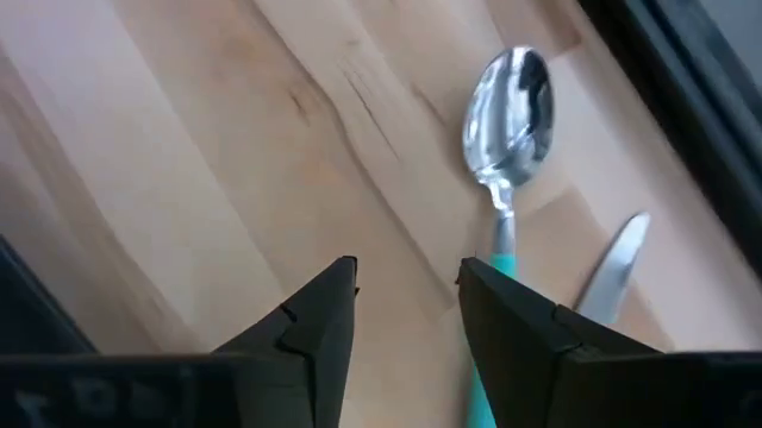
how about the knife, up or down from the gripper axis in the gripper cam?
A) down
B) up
A
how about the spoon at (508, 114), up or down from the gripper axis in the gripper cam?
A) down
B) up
B
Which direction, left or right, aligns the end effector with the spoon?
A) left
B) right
B
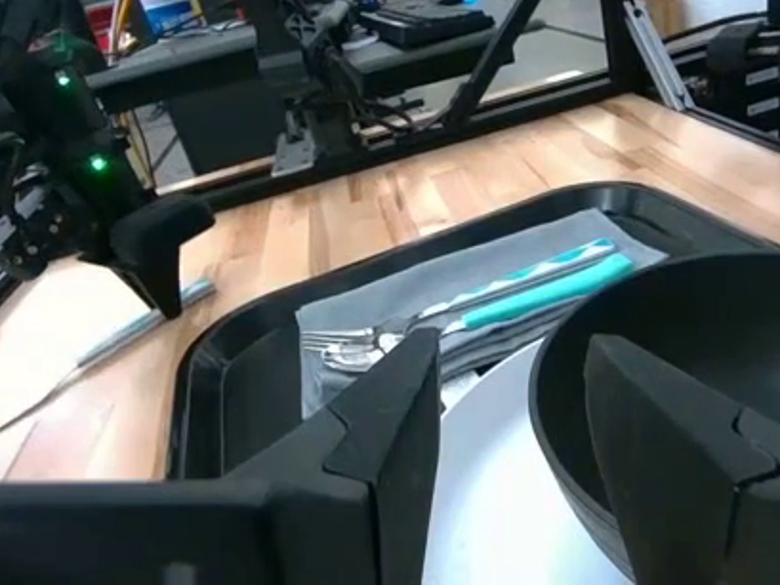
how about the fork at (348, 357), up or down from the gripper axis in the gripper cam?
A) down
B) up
A
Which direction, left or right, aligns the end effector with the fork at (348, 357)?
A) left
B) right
A
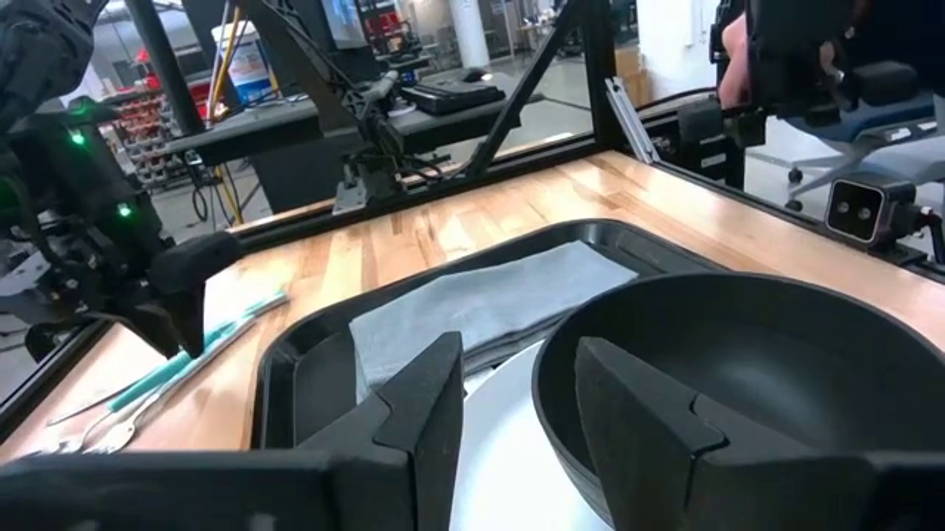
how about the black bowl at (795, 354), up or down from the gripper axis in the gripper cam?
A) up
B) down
B
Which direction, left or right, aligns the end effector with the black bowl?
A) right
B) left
A
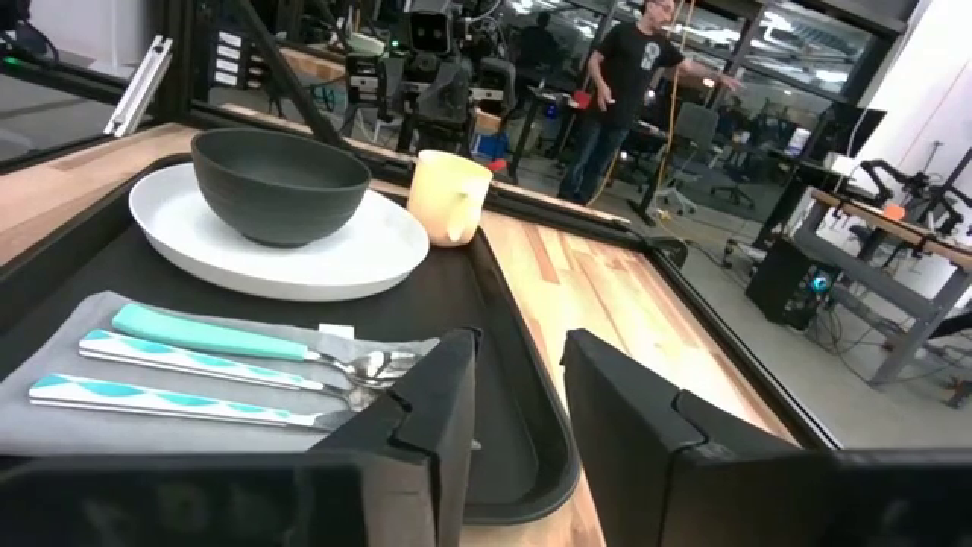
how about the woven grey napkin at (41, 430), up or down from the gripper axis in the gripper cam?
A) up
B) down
B
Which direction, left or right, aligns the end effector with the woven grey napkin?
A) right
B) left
B
